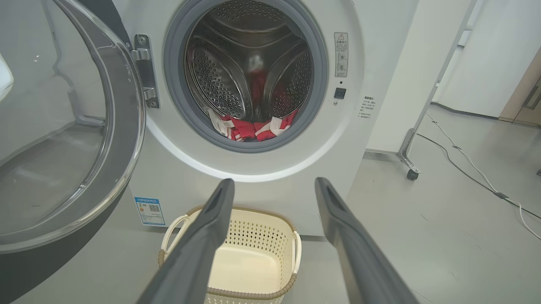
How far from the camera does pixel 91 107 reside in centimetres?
25.1

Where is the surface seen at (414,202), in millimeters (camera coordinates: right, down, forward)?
(602, 219, 865)

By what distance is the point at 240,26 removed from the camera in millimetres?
537

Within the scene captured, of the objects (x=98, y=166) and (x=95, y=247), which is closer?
(x=98, y=166)

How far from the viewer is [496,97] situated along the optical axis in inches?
92.73

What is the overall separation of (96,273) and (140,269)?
95mm

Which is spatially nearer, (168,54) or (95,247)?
(168,54)

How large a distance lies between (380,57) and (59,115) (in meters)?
0.479

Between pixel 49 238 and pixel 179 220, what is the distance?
0.294 m

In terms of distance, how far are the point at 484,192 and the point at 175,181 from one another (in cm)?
142.3

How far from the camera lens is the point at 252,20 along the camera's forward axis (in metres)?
0.529

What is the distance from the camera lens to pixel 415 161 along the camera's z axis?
3.994ft

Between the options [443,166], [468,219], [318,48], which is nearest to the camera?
[318,48]

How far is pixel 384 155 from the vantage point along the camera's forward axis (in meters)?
1.217

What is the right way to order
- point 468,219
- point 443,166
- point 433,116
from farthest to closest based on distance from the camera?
point 433,116 → point 443,166 → point 468,219

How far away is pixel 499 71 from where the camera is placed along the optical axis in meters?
2.211

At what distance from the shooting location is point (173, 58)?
373 mm

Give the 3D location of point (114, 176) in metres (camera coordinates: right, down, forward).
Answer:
(-0.195, 0.032, 0.251)

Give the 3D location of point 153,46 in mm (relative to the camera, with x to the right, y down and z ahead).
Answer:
(-212, -188, 360)

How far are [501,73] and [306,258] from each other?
10.712 ft

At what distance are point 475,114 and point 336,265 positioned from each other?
10.311 ft

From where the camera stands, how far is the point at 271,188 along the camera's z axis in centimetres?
50.3

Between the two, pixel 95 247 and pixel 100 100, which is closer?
pixel 100 100
